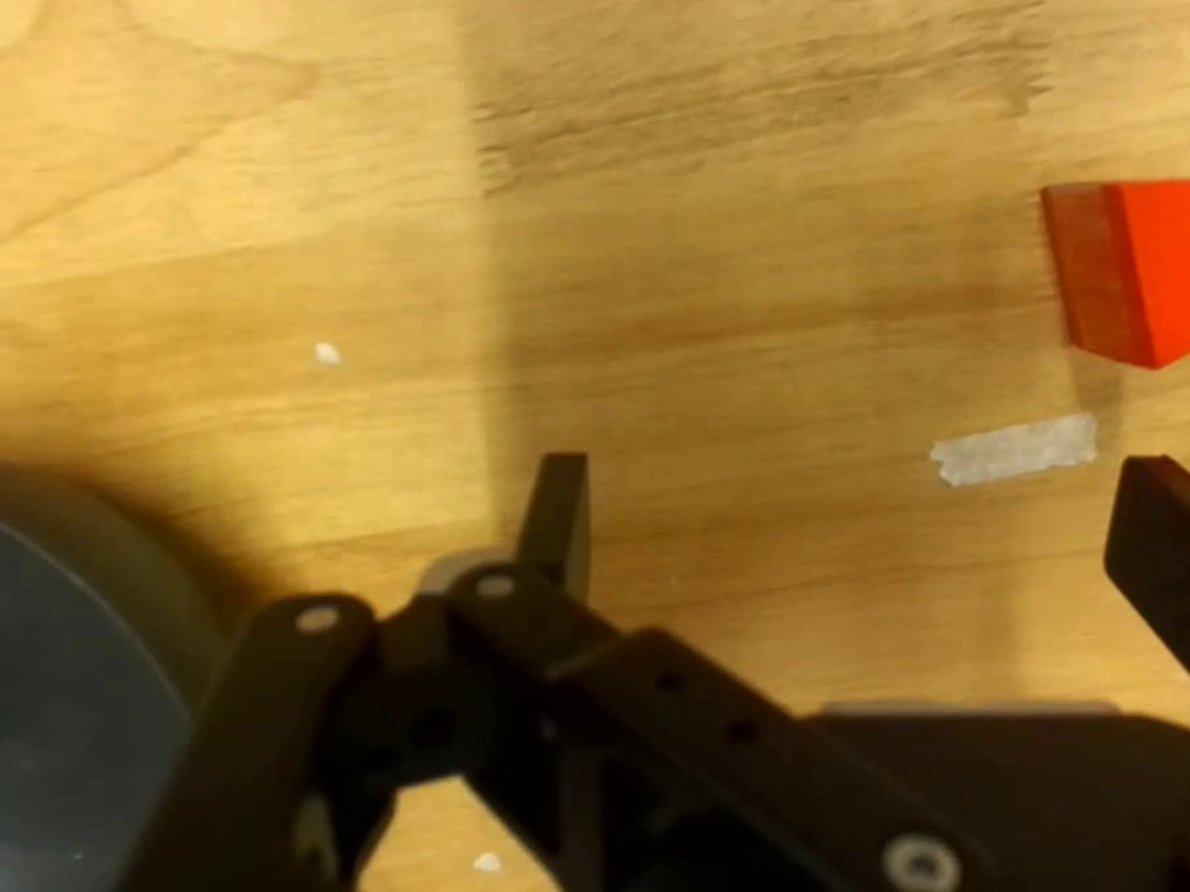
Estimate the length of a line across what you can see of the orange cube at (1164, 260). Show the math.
True size ≈ 3.7 cm
Endpoints: (1162, 182), (1168, 363)
Size in the image = √((1168 - 1162)² + (363 - 182)²) = 181 px
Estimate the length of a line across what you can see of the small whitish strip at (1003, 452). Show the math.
True size ≈ 3.9 cm
Endpoints: (942, 465), (1095, 435)
Size in the image = √((1095 - 942)² + (465 - 435)²) = 156 px
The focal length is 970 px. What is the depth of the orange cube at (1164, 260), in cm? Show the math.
Distance from the camera = focal length × true size / size in the image = 970 × 3.7 / 181 = 19.8 cm
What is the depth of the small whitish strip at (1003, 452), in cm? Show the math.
Distance from the camera = focal length × true size / size in the image = 970 × 3.9 / 156 = 24.2 cm
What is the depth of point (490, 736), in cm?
11.6
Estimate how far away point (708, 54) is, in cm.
22.6
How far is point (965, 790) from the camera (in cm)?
8.5
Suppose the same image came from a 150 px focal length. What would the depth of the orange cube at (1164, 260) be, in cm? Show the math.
Distance from the camera = focal length × true size / size in the image = 150 × 3.7 / 181 = 3.1 cm
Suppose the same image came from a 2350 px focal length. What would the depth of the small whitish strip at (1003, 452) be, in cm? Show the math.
Distance from the camera = focal length × true size / size in the image = 2350 × 3.9 / 156 = 58.8 cm
